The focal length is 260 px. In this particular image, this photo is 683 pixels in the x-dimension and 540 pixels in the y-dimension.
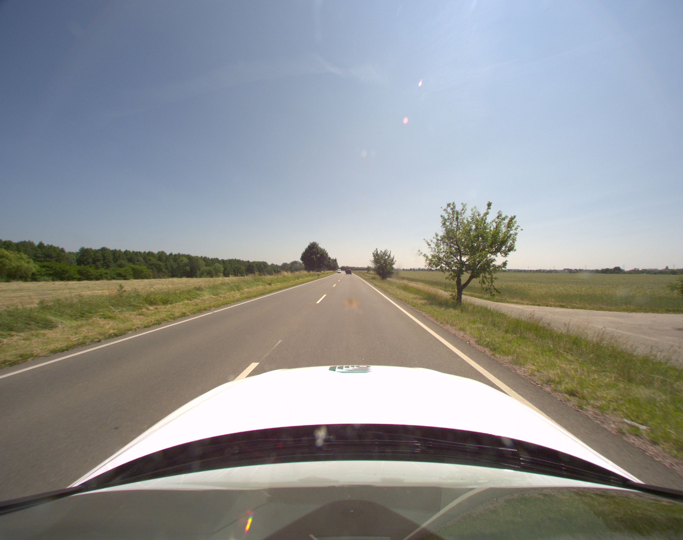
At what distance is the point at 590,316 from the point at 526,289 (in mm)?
6719

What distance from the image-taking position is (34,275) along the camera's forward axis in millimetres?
55176

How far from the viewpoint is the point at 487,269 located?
12615mm

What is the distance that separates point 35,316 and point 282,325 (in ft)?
20.2

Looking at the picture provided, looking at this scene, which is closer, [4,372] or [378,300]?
[4,372]

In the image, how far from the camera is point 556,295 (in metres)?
18.7

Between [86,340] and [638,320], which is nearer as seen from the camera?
[86,340]

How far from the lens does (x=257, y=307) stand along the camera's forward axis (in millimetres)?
10949

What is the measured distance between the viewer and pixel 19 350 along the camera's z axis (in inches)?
198

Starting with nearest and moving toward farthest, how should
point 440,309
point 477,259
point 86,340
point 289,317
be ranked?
point 86,340 → point 289,317 → point 440,309 → point 477,259

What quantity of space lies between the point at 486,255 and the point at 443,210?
4098mm

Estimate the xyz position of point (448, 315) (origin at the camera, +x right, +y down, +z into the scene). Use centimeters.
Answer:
(348, 157, 872)

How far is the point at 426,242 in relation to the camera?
600 inches

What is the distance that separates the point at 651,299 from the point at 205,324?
25758 mm

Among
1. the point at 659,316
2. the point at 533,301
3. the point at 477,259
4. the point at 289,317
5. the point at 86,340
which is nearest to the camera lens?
the point at 86,340

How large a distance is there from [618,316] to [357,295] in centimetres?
1416

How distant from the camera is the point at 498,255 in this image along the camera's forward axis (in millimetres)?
11800

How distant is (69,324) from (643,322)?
73.9ft

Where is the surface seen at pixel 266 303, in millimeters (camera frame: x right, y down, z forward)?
(-3841, 1651, 12295)

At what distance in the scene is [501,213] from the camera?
11.9 meters

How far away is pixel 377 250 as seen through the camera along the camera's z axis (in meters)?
46.1

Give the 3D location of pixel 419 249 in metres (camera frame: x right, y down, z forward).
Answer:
(4.43, -1.14, 15.56)

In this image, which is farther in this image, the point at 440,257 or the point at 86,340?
the point at 440,257
